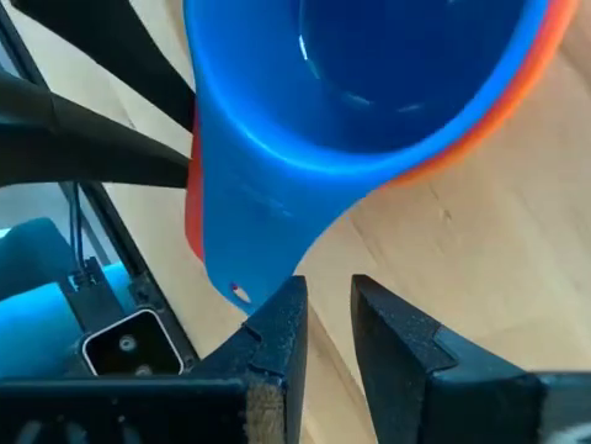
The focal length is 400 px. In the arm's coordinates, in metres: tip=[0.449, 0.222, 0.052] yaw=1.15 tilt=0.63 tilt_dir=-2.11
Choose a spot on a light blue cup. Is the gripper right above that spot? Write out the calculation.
Light blue cup: pixel (349, 84)
Where the gripper would land: (404, 240)
Error right in the picture ≈ -0.014 m
Error up in the picture ≈ 0.055 m
Picture right, in the arm's axes = (cos(yaw), sin(yaw)) = (cos(1.15), sin(1.15)) = (0.408, 0.913)
Picture up, in the arm's axes = (-sin(yaw), cos(yaw)) = (-0.913, 0.408)
Move = error right * picture right + error up * picture up = -0.014 * (0.408, 0.913) + 0.055 * (-0.913, 0.408) = (-0.056, 0.010) m
Goal = tip + move = (0.449, 0.222) + (-0.056, 0.010) = (0.393, 0.232) m
Length of the move = sqrt((-0.056)^2 + 0.010^2) = 0.057 m
Lined up (within 0.02 m)? 0.057 >= 0.02, so no
